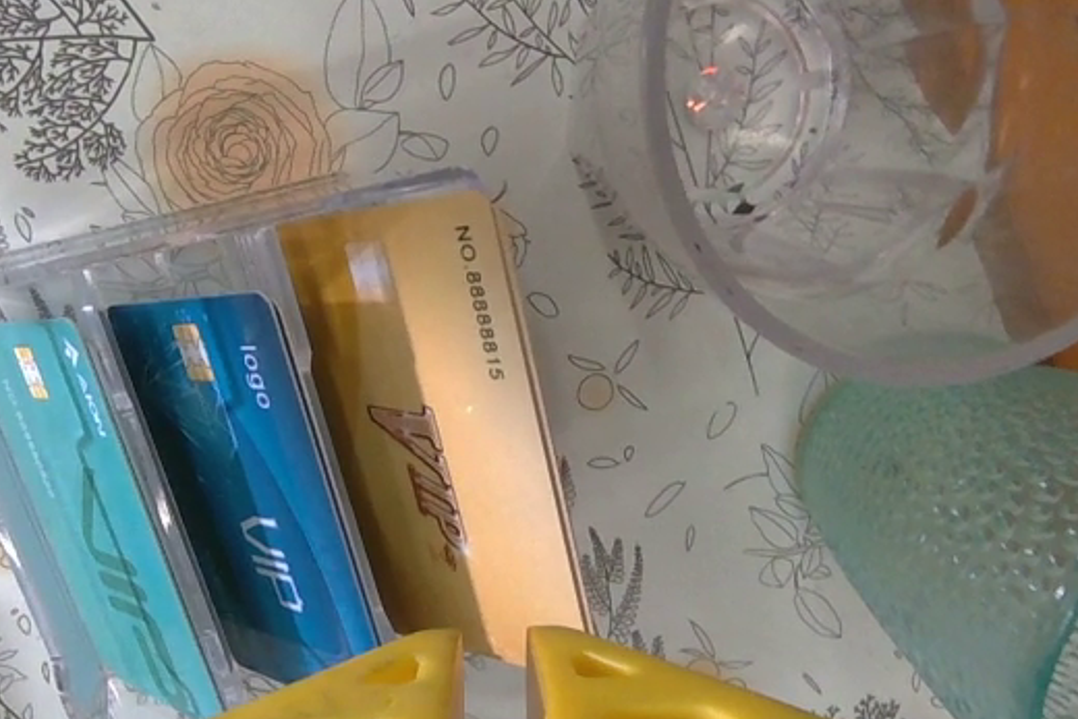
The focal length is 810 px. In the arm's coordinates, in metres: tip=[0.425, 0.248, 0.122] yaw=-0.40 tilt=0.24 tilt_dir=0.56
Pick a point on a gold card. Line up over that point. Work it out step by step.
Gold card: at (430, 419)
Spot straight below the gripper: (452, 490)
Gap right in the image ≈ -0.003 m
Gap up in the image ≈ 0.013 m
Image right, in the arm's axes = (cos(yaw), sin(yaw)) = (cos(-0.40), sin(-0.40)) = (0.921, -0.389)
Image up, in the arm's axes = (-sin(yaw), cos(yaw)) = (0.389, 0.921)
Move = gap right * image right + gap up * image up = -0.003 * (0.921, -0.389) + 0.013 * (0.389, 0.921) = (0.002, 0.013) m
New position = tip + move = (0.425, 0.248) + (0.002, 0.013) = (0.427, 0.261) m
Distance to move = sqrt(0.002^2 + 0.013^2) = 0.013 m
Lined up already (within 0.02 m)? 0.013 < 0.02, so yes
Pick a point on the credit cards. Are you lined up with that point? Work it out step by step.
Credit cards: at (241, 479)
Spot straight below the gripper: (452, 490)
Gap right in the image ≈ -0.039 m
Gap up in the image ≈ -0.001 m
Image right, in the arm's axes = (cos(yaw), sin(yaw)) = (cos(-0.40), sin(-0.40)) = (0.921, -0.389)
Image up, in the arm's axes = (-sin(yaw), cos(yaw)) = (0.389, 0.921)
Move = gap right * image right + gap up * image up = -0.039 * (0.921, -0.389) + (-0.001) * (0.389, 0.921) = (-0.036, 0.014) m
New position = tip + move = (0.425, 0.248) + (-0.036, 0.014) = (0.389, 0.262) m
Distance to move = sqrt((-0.036)^2 + 0.014^2) = 0.039 m
Lined up (within 0.02 m)? 0.039 >= 0.02, so no
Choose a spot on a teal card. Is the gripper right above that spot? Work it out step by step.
Teal card: at (75, 502)
Spot straight below the gripper: (452, 490)
Gap right in the image ≈ -0.075 m
Gap up in the image ≈ -0.010 m
Image right, in the arm's axes = (cos(yaw), sin(yaw)) = (cos(-0.40), sin(-0.40)) = (0.921, -0.389)
Image up, in the arm's axes = (-sin(yaw), cos(yaw)) = (0.389, 0.921)
Move = gap right * image right + gap up * image up = -0.075 * (0.921, -0.389) + (-0.010) * (0.389, 0.921) = (-0.073, 0.020) m
New position = tip + move = (0.425, 0.248) + (-0.073, 0.020) = (0.352, 0.268) m
Distance to move = sqrt((-0.073)^2 + 0.020^2) = 0.076 m
Lined up (within 0.02 m)? 0.076 >= 0.02, so no
